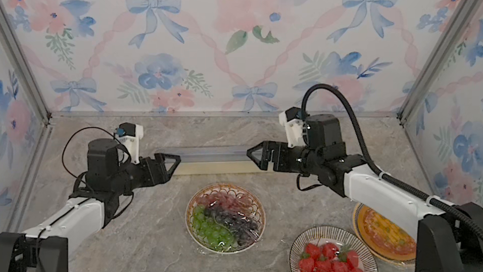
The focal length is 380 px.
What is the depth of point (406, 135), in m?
1.25
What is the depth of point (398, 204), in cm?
56.7
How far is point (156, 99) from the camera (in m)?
1.23
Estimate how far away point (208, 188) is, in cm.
101.4
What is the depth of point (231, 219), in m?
0.94
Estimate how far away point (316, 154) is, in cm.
78.0
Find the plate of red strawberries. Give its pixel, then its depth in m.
(334, 268), 0.871 m
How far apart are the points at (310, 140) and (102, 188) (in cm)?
42.6
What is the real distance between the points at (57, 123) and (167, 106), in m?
0.36
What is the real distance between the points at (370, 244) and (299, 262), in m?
0.19
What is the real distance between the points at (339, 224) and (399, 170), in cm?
27.5
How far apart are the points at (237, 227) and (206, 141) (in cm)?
33.6
